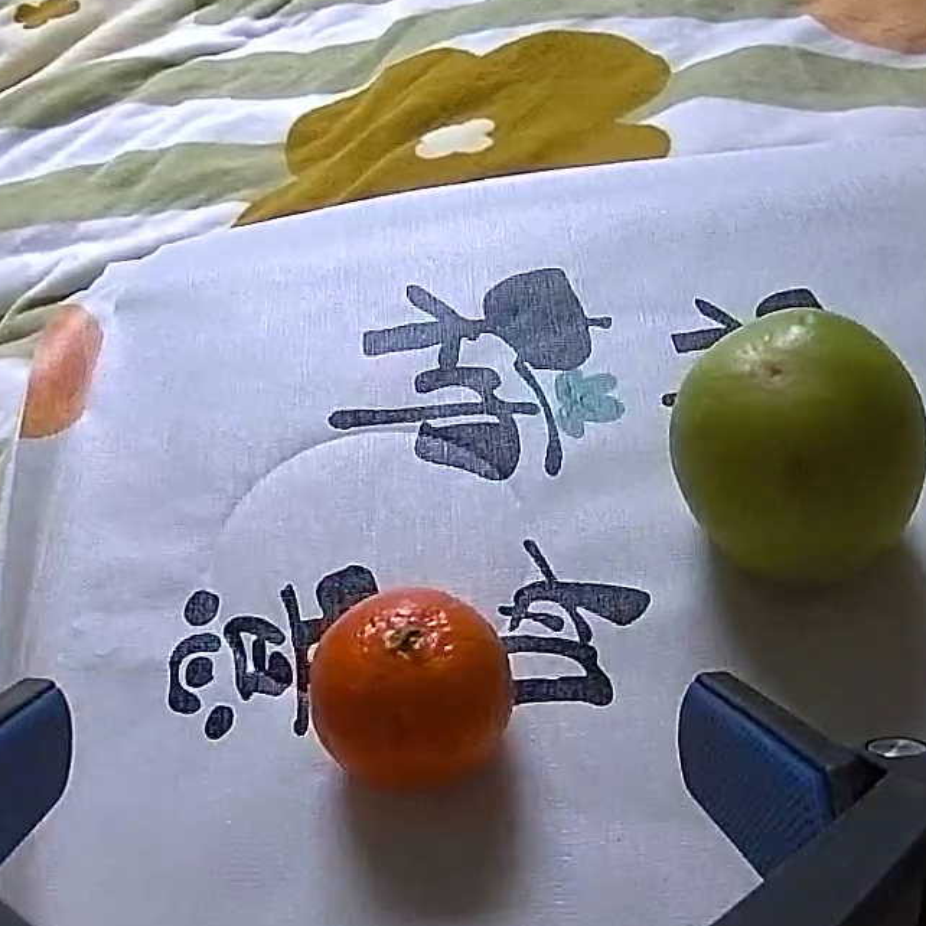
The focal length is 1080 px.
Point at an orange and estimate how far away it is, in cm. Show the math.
Location: (411, 681)
Edges: (312, 688), (512, 688)
Size in pixels = 512 - 312 = 200 px
Actual size ~ 3.5 cm
Depth = focal length * actual size / size in pixels = 1080 * 3.5 / 200 = 18.9 cm
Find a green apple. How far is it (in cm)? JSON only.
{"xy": [796, 420], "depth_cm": 18.5}
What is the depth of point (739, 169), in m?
0.304
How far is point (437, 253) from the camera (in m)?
0.296
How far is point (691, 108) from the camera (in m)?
0.607
